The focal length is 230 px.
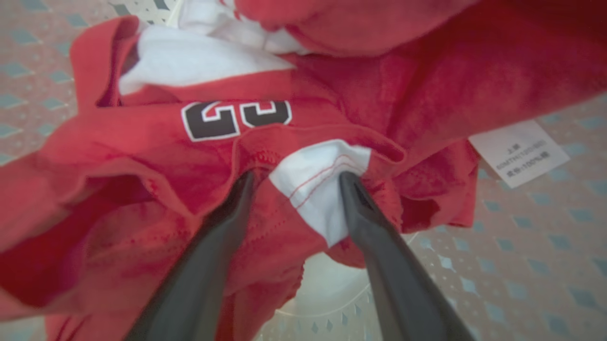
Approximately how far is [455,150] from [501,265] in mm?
53

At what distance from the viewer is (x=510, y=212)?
96mm

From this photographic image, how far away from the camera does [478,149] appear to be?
114 millimetres

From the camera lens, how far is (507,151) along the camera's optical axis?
0.105 m

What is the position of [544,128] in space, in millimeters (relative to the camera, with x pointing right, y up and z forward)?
(102, 16, 94)

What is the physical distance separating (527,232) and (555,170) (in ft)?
0.088

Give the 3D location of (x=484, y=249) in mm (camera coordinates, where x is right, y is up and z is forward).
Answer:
(81, -38, 101)

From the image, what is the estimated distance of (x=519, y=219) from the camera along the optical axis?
9.2 centimetres

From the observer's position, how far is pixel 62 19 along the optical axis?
87 millimetres

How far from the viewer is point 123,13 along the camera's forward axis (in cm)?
10.8

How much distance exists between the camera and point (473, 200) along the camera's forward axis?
0.371ft

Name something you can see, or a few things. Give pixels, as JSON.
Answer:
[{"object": "clothing", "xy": [379, 95]}]

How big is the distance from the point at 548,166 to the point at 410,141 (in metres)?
0.054

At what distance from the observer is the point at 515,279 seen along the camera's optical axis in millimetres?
87

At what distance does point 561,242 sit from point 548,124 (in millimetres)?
49
